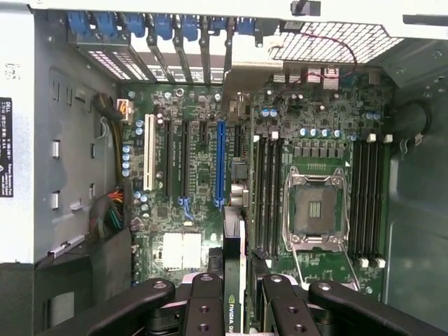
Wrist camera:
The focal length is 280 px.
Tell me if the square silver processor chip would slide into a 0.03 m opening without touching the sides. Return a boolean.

False

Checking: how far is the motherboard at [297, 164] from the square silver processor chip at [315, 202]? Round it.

0.05 m

